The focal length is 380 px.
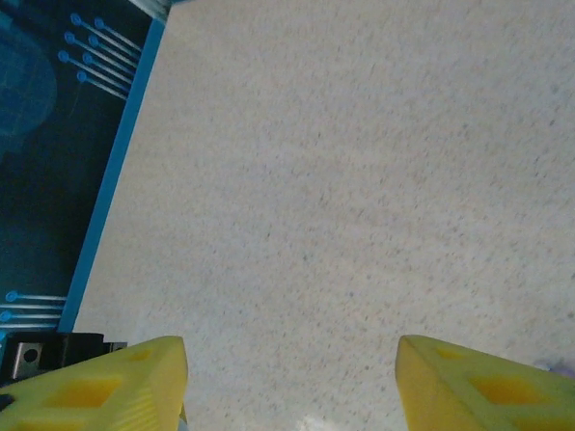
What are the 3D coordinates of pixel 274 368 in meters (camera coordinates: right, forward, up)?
(-0.015, 0.437, -0.178)

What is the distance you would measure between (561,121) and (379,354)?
0.27m

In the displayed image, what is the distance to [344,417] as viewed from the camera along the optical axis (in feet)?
1.24

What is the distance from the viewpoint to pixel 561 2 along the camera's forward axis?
35.2cm

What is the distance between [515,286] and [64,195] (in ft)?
2.47

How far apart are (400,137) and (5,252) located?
69.0 centimetres

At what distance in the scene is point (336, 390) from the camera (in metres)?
0.39

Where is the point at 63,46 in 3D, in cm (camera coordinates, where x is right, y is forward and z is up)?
(-41.2, 68.3, 31.0)

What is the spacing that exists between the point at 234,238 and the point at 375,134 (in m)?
0.23

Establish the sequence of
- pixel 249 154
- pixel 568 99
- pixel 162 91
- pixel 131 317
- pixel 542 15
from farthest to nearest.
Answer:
1. pixel 162 91
2. pixel 131 317
3. pixel 249 154
4. pixel 542 15
5. pixel 568 99

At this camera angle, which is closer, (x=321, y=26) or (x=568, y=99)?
(x=568, y=99)

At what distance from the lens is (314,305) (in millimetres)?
427

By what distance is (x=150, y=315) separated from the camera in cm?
58.1

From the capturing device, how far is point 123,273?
2.121 feet

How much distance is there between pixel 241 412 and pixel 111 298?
334mm

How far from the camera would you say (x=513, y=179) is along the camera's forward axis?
1.118 feet

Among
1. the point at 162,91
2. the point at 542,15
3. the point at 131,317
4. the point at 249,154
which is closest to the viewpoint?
the point at 542,15

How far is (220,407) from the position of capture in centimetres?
46.8

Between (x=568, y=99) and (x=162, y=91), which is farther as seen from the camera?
(x=162, y=91)

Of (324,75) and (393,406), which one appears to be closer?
(393,406)

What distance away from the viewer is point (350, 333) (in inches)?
15.58

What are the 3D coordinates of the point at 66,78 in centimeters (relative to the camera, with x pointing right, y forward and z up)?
(-41.4, 69.5, 25.6)

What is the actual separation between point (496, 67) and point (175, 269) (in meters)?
0.49
